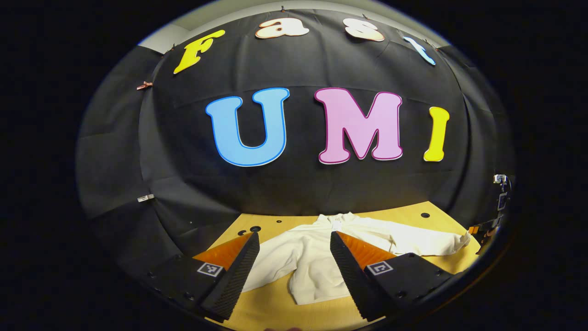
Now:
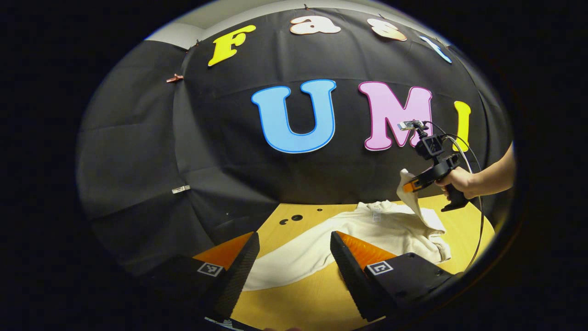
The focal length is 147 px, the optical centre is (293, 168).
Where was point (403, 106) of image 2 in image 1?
[365, 115]
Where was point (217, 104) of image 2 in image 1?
[178, 114]
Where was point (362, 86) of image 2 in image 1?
[318, 94]
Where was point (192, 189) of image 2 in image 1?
[156, 198]
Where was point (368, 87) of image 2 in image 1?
[325, 94]
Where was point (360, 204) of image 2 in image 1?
[320, 216]
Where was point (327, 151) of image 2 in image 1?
[281, 165]
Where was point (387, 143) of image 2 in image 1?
[344, 155]
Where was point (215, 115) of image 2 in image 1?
[176, 125]
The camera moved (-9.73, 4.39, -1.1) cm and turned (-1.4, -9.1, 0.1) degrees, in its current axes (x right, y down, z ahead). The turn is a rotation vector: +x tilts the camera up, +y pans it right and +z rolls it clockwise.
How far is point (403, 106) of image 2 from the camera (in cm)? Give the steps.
Same point in image 1: (365, 115)
Lens distortion: too large to triangulate
Estimated depth: about 39.4 cm
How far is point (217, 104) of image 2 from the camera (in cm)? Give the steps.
Same point in image 1: (178, 114)
Lens distortion: too large to triangulate
Estimated depth: about 56.4 cm
